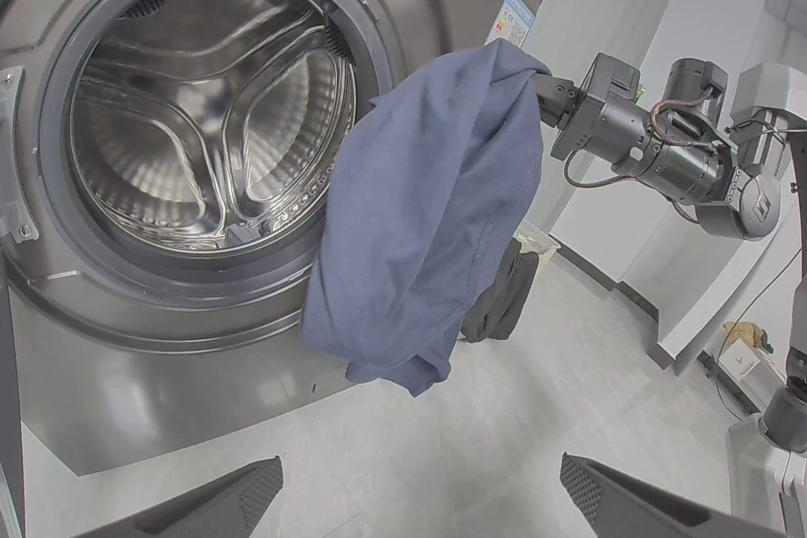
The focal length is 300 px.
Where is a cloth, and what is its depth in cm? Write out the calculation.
Location: (493, 316)
Endpoints: (478, 341), (532, 252)
Size in pixels = √((532 - 478)² + (341 - 252)²) = 104 px
Actual size ≈ 28.3 cm
Distance = focal length · actual size / size in pixels = 300 · 28.3 / 104 = 81.6 cm
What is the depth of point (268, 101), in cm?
40.2
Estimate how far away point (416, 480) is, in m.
0.513
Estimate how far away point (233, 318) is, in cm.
31.0
